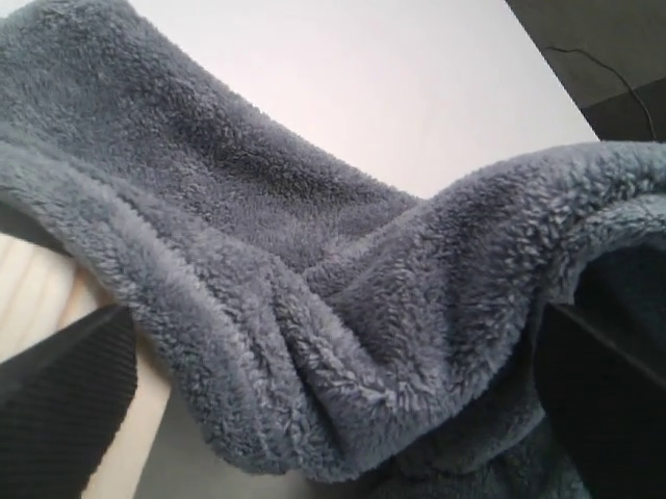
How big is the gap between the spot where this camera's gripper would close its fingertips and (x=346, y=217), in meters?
0.106

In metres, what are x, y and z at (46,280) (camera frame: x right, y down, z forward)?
(-0.071, 0.013, 0.129)

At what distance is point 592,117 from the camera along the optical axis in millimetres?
1819

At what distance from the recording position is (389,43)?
1.087 ft

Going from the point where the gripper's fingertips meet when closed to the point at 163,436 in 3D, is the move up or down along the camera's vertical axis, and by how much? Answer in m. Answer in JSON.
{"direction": "down", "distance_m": 0.040}

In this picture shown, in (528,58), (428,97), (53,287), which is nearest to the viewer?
(53,287)

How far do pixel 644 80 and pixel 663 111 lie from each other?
0.487ft

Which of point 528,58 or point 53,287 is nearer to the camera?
point 53,287

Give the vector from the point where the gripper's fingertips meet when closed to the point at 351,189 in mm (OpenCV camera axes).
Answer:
(7, -48, 104)

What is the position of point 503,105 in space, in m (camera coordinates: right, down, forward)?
(0.120, -0.084, 0.359)

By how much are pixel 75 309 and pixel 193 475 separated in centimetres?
8.1

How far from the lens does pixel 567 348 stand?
3.69 inches

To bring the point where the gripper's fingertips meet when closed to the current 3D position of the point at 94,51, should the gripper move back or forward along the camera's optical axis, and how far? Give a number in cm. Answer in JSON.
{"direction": "forward", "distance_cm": 8.0}

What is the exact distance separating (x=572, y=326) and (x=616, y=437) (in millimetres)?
25

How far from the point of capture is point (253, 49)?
0.915 ft

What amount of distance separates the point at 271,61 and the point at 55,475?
0.798ft

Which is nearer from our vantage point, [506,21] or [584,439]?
[584,439]

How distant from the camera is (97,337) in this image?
95 millimetres

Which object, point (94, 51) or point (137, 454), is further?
point (94, 51)

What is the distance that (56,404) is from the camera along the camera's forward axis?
0.075 m

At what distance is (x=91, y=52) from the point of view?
0.656 feet

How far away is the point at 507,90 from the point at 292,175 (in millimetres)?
218

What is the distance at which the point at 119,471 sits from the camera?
95 millimetres

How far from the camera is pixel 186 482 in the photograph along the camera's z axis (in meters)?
0.174

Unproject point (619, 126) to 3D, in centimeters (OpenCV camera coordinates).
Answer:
(104.7, -36.4, 188.0)

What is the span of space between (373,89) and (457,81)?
7.3cm

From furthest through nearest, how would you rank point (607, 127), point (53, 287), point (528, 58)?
point (607, 127) > point (528, 58) > point (53, 287)
